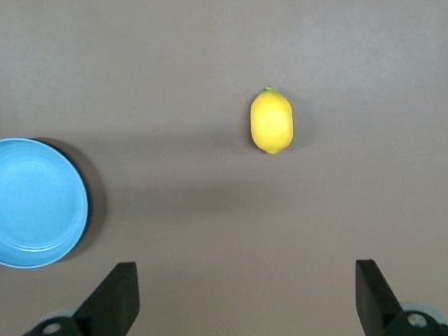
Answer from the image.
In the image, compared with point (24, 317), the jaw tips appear higher.
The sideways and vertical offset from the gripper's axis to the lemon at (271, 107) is 13 mm to the right and 52 mm up.
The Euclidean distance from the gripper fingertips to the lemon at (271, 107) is 334 mm.
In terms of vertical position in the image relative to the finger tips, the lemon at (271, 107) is further up.
